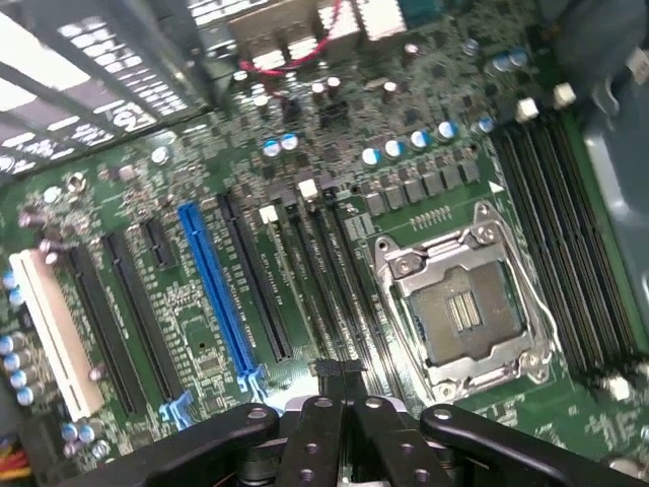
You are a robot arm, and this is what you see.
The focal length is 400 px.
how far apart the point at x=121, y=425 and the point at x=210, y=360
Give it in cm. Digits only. 5.9
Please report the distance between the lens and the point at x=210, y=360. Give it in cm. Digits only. 20.9
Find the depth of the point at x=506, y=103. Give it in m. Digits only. 0.196
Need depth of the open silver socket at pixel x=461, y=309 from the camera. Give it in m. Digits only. 0.211
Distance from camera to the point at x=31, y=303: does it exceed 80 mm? yes
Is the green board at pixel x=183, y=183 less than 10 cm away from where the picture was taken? no
